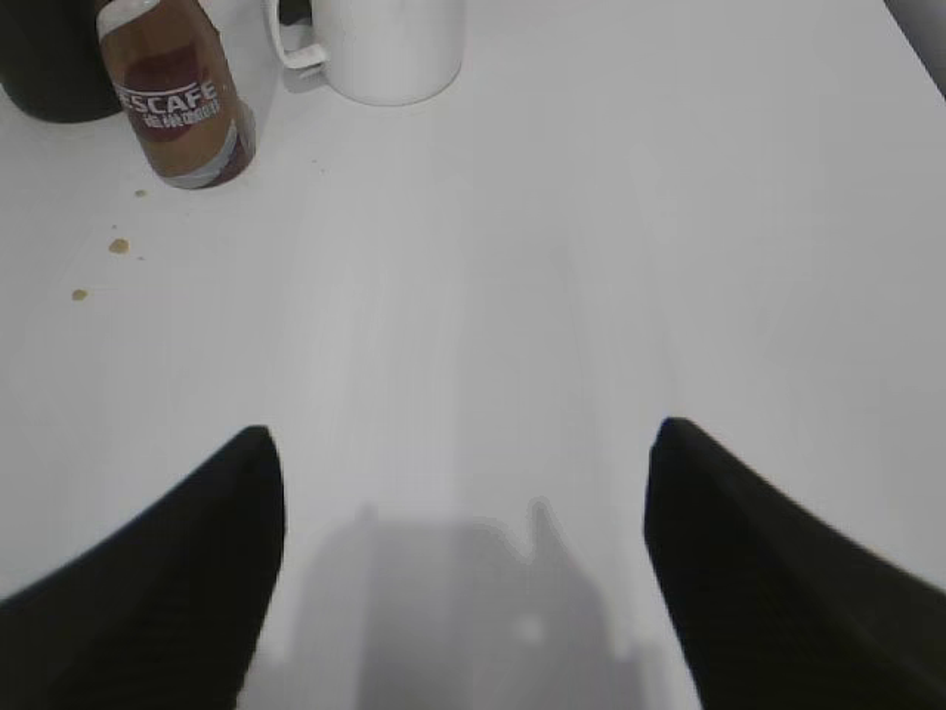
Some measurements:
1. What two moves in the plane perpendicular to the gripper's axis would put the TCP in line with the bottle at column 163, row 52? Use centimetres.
left 13.0 centimetres / up 5.0 centimetres
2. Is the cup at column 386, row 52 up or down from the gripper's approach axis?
up
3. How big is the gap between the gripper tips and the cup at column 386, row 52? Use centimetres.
32.9 centimetres
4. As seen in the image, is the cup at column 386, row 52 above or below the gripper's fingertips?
above
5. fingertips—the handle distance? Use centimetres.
34.8 centimetres
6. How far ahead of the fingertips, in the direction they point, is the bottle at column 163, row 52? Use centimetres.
24.8 centimetres
